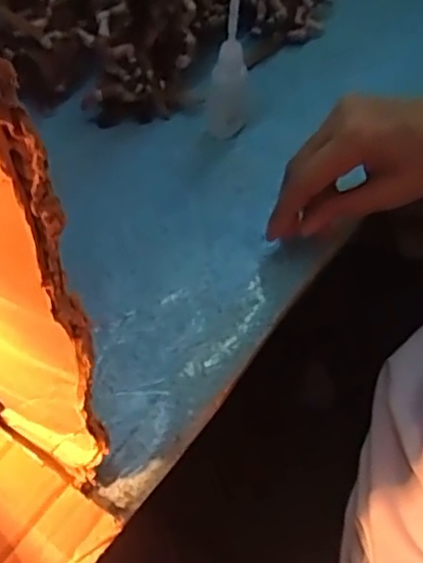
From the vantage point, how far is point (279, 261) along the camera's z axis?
42.7cm

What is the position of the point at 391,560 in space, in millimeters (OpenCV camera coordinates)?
(113, 176, 425)

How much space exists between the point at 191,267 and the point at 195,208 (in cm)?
5.1

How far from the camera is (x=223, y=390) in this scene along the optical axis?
0.373 metres

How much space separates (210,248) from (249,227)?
3.1 centimetres

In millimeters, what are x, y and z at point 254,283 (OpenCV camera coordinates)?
(25, 2, 416)

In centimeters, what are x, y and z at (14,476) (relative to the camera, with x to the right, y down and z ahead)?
(-9.8, 9.8, 31.9)

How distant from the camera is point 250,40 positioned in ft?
1.777

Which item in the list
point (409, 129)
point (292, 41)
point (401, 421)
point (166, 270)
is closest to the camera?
point (409, 129)

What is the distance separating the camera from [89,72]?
0.513m

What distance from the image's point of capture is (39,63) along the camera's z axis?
496mm

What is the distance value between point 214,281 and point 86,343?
167mm

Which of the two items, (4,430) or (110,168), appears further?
(110,168)

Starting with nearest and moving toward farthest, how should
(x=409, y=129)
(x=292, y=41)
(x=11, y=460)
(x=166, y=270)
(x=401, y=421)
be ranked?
(x=11, y=460) → (x=409, y=129) → (x=166, y=270) → (x=401, y=421) → (x=292, y=41)

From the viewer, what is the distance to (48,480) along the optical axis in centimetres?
31.8

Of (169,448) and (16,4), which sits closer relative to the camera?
(169,448)

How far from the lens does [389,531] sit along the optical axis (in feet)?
1.421

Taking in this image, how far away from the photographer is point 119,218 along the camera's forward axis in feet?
1.441

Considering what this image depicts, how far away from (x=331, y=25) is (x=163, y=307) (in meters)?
0.318

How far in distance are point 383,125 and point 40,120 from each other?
266 mm

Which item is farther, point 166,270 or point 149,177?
point 149,177

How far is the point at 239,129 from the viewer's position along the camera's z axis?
496 mm

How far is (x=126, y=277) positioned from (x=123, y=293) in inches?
0.51
